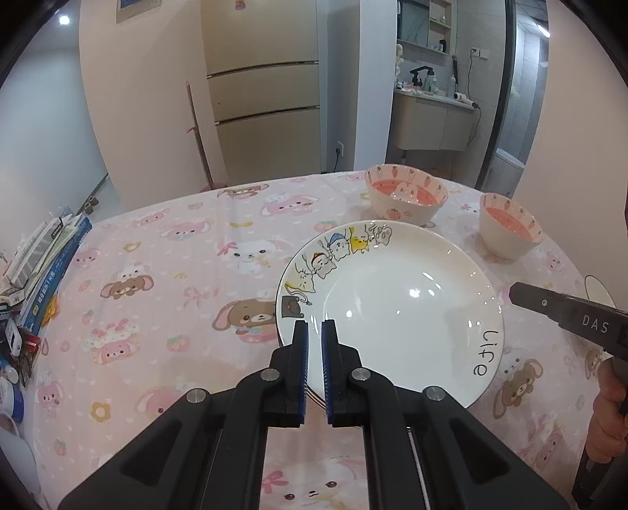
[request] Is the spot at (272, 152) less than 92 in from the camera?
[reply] yes
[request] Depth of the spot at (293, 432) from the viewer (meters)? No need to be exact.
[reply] Its depth is about 0.16 m.
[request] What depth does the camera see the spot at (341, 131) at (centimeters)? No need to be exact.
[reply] Roughly 140 cm from the viewpoint.
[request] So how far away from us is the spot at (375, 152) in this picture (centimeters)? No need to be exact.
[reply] Approximately 138 cm.
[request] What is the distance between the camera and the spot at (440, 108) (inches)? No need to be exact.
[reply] About 48 in.
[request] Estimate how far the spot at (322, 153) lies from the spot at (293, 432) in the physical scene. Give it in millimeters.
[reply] They're about 1860 mm apart.
